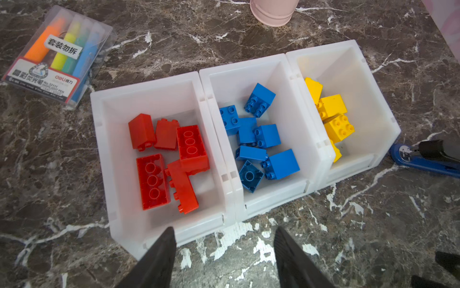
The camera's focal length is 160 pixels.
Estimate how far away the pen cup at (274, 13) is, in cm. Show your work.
Real span ≈ 7.7 cm
Edges: (252, 13), (292, 13)
Span in pixels = 292 − 252 = 40 px
Distance from the camera = focal length × real span / span in pixels = 160 × 7.7 / 40 = 30.8 cm
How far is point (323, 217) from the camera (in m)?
0.257
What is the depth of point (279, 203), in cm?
22.0
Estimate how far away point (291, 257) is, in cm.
7.1
